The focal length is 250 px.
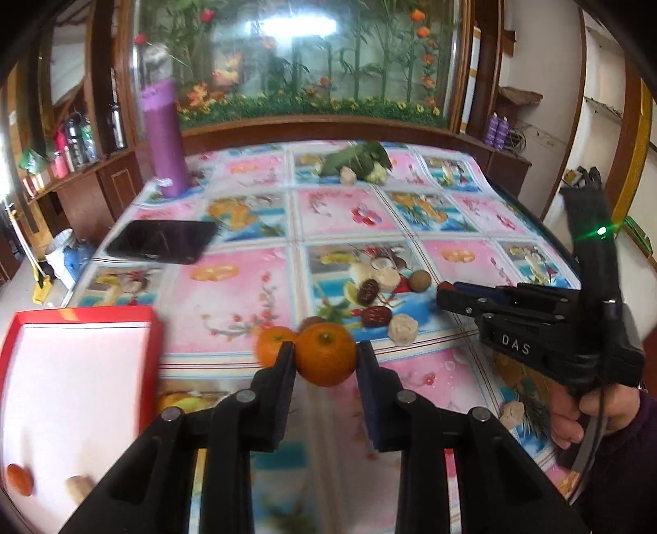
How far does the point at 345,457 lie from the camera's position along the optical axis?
0.137m

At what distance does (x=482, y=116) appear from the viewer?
1072mm

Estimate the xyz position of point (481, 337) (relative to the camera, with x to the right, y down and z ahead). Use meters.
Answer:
(0.094, 0.032, 0.128)

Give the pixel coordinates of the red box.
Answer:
(82,325)

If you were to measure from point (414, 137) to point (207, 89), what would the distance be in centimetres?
109.3

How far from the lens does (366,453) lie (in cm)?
13.9

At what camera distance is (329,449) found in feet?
0.464

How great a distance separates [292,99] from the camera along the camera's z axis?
40.01 inches

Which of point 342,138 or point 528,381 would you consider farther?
point 342,138

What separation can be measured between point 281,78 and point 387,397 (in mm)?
1381

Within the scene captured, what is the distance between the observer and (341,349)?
113 millimetres

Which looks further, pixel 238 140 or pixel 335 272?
pixel 238 140

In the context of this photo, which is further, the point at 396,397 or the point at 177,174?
the point at 177,174

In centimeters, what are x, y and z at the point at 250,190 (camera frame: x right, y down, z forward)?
(-12.4, -15.3, 38.8)

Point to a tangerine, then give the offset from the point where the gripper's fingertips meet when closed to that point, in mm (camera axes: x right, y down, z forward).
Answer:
(325, 353), offset (1, -3, -20)

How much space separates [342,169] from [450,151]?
0.343 m

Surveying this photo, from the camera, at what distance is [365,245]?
29.1cm

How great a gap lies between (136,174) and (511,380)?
162.5 cm

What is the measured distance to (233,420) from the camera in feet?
0.210
